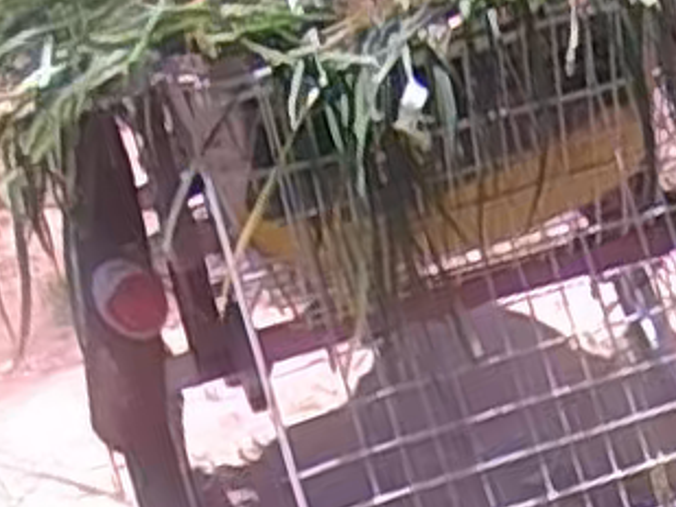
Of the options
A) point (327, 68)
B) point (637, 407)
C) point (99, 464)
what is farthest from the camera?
point (99, 464)

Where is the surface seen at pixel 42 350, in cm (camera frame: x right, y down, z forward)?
(-39.4, 13.0, 186.0)

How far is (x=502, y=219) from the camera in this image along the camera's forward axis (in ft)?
3.508

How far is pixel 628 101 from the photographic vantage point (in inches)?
41.51

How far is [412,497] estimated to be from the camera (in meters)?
0.995

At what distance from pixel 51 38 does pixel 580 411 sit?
0.475m

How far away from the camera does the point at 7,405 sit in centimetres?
175.5

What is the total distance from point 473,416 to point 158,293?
254 millimetres

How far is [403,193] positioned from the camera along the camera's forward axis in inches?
40.14

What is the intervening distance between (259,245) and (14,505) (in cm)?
63.8

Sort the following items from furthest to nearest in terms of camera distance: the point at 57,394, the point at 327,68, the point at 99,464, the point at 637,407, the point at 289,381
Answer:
the point at 57,394 > the point at 99,464 > the point at 289,381 > the point at 637,407 > the point at 327,68

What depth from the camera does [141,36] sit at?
0.936 metres

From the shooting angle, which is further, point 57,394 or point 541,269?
point 57,394

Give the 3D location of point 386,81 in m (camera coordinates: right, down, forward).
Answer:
(0.032, -0.115, 0.910)

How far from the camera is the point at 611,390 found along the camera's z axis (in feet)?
3.332

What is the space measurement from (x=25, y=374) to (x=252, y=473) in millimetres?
454

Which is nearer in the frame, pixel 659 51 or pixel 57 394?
pixel 659 51

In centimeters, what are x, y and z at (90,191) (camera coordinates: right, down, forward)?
(-18.3, -4.7, 102.9)

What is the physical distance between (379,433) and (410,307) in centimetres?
13.2

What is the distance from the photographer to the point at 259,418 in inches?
62.87

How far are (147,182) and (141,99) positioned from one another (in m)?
0.083

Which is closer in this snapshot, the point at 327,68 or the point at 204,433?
the point at 327,68

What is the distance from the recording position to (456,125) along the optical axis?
39.22 inches
